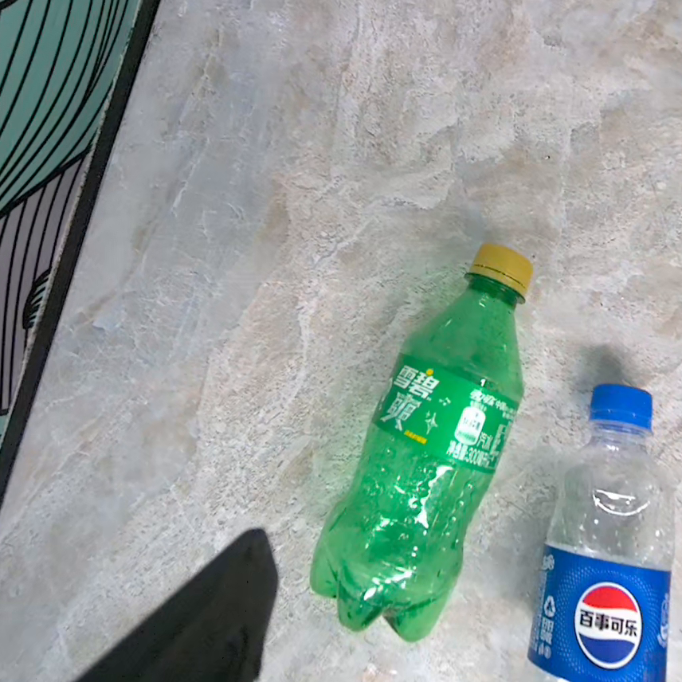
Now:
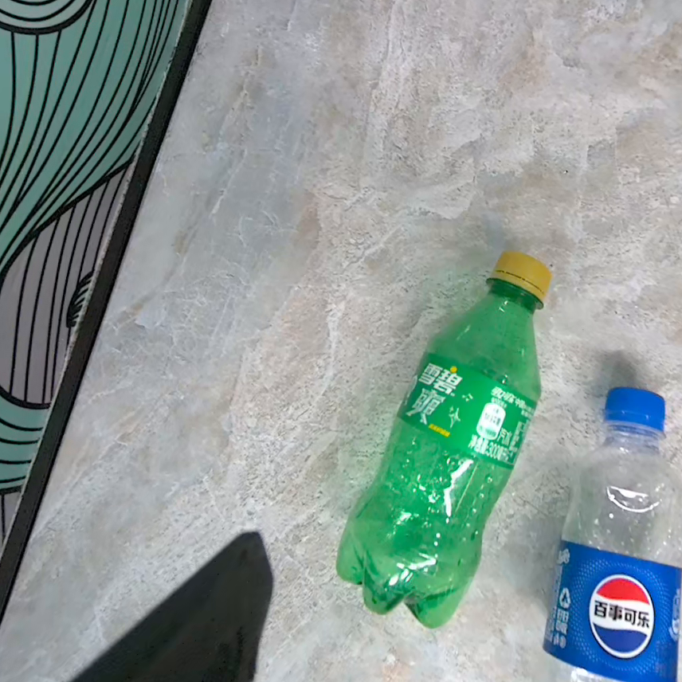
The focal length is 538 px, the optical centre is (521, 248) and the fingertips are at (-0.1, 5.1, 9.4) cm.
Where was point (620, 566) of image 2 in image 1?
[606, 573]
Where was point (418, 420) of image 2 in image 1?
[393, 426]
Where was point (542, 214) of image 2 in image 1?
[523, 203]
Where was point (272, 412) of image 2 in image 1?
[242, 416]
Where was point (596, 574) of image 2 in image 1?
[581, 582]
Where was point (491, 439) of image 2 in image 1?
[471, 444]
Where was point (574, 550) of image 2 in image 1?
[559, 557]
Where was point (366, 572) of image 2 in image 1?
[341, 585]
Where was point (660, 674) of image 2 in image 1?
out of view
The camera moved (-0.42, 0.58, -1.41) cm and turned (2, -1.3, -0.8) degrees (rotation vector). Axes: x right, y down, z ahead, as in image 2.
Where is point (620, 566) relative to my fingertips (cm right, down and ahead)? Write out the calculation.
In image 1: (606, 573)
Lens distortion: small
With the camera's turn undone = (606, 573) rotated by (-2, 1.3, 0.8) degrees = (616, 602)
Disparity in y = 602 - 566 = 36 px
Pixels from centre = 602 - 248 = 354 px
Depth = (focal length * move down - pixels from centre * move ahead) / disparity = (538 * 0.58 - 354 * (-1.41)) / 36 = (312.04 - (-499.14)) / 36 = 811.18 / 36 = 22.5 cm
Right of the camera ≈ 4.1 cm
Down from the camera ≈ 12.5 cm
Offset = (right, down, depth) - fingertips = (4.1, 12.5, 22.5) - (-0.1, 5.1, 9.4) = (4.2, 7.4, 13.1) cm
Would the fingertips close on that exact spot? no
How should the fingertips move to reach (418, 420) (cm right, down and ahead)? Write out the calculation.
In image 1: (393, 426)
Lens distortion: small
With the camera's turn undone = (393, 426) rotated by (-2, 1.3, 0.8) degrees = (402, 444)
Disparity in y = 444 - 420 = 24 px
Pixels from centre = 444 - 248 = 196 px
Depth = (focal length * move down - pixels from centre * move ahead) / disparity = (538 * 0.58 - 196 * (-1.41)) / 24 = (312.04 - (-276.36)) / 24 = 588.4 / 24 = 24.5 cm
Right of the camera ≈ -4.7 cm
Down from the camera ≈ 7.3 cm
Offset = (right, down, depth) - fingertips = (-4.7, 7.3, 24.5) - (-0.1, 5.1, 9.4) = (-4.6, 2.2, 15.1) cm
Would the fingertips close on that exact spot? no
